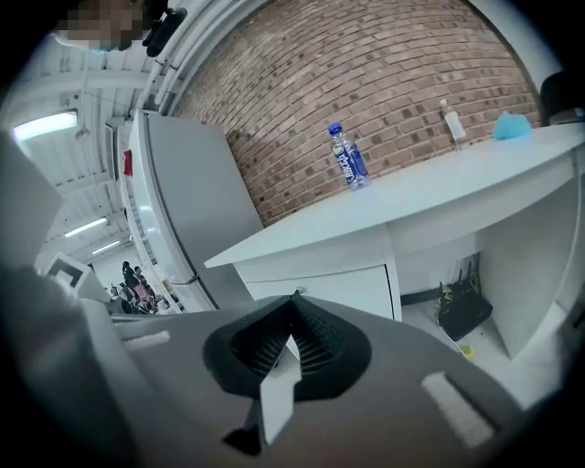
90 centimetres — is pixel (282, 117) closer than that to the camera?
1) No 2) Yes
2
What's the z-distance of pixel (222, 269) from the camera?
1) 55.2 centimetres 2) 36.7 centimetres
1
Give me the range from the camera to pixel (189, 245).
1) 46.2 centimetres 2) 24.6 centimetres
1
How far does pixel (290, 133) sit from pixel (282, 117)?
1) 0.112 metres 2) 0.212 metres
1
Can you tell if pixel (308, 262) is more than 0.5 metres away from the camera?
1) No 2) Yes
1
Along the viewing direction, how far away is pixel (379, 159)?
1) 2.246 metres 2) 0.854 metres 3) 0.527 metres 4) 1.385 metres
3
